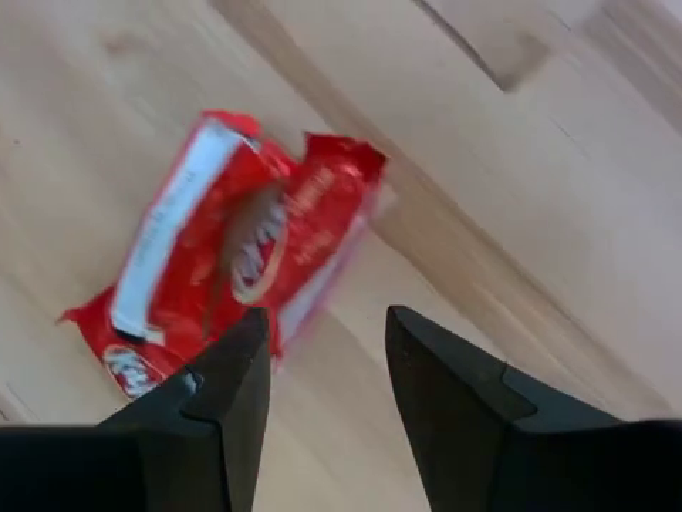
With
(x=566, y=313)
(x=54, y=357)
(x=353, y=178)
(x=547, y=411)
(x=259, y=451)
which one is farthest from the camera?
(x=54, y=357)

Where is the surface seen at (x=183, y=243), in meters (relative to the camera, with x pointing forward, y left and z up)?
(0.137, 0.048, 0.004)

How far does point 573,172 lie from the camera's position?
145 mm

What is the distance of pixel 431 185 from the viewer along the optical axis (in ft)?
0.493

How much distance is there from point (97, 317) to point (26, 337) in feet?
0.155

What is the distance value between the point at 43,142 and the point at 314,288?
118 millimetres

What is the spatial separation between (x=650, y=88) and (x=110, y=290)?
0.595 ft

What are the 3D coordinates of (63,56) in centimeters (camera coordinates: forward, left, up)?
(15.7, 10.1, 7.3)

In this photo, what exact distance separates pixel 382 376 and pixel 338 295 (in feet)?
0.106

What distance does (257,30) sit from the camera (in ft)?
0.486

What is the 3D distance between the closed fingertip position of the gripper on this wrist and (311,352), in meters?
0.058

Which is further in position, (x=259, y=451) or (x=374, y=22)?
(x=374, y=22)

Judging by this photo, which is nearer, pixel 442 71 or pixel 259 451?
pixel 259 451

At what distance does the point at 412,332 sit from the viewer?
9.2 cm

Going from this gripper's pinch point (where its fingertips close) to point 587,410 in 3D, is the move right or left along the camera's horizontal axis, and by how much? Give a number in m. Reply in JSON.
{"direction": "right", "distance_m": 0.034}

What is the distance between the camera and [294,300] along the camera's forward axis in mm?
142

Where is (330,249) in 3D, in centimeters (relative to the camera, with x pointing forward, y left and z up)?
(13.9, 0.4, 0.2)

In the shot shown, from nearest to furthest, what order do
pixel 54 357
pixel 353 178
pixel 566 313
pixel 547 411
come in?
pixel 547 411 → pixel 353 178 → pixel 566 313 → pixel 54 357

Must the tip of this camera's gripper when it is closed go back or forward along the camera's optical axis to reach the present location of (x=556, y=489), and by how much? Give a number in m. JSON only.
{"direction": "back", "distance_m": 0.056}

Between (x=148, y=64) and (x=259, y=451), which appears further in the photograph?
(x=148, y=64)

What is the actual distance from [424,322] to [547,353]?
0.077 metres

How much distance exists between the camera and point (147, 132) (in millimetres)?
158

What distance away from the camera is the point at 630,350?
152 millimetres

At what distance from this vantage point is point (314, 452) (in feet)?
0.563

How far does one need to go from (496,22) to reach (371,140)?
49 millimetres

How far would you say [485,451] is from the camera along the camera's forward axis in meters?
0.068

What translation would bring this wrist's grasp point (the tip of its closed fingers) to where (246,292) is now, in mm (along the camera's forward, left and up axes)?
(29, 29, 7)
